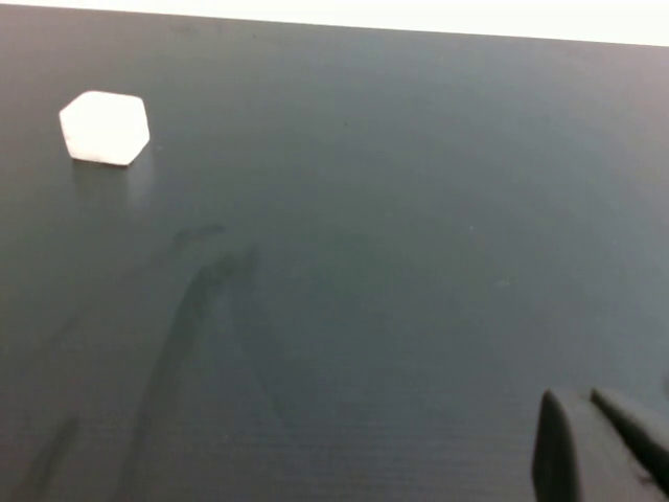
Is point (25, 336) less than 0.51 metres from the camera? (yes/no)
Yes.
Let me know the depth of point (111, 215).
0.280 metres.
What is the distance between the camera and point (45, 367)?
0.218 metres.
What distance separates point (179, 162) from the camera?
0.313 metres.
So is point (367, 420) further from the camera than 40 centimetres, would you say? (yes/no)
No.
